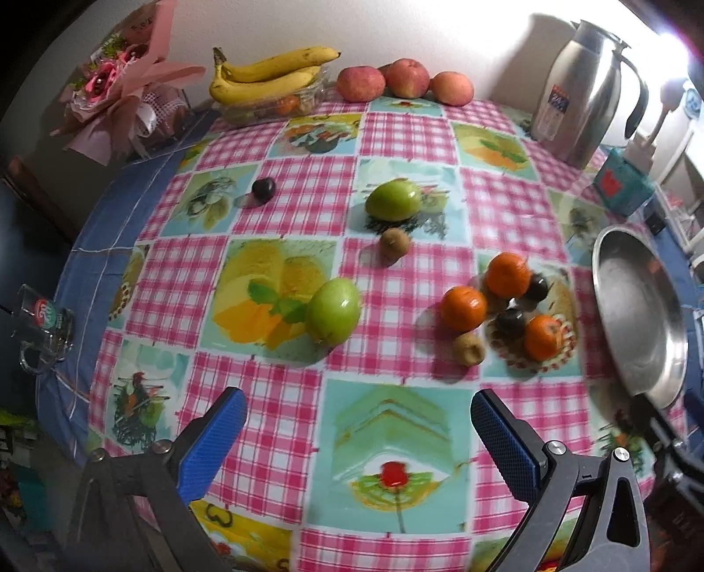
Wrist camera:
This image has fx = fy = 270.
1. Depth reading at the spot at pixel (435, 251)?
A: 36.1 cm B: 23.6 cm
B
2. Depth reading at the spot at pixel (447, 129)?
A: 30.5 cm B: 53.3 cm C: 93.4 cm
A
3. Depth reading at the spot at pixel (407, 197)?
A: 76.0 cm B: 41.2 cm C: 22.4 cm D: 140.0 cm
C
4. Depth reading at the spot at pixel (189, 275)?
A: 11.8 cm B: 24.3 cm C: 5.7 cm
B
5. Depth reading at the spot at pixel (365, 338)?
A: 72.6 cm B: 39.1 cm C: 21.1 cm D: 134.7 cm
C
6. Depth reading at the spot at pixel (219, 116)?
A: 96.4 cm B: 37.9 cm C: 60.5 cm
B
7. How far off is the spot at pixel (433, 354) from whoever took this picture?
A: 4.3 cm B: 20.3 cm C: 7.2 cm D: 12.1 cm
B
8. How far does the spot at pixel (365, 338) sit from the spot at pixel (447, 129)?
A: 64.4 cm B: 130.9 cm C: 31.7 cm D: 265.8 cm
C
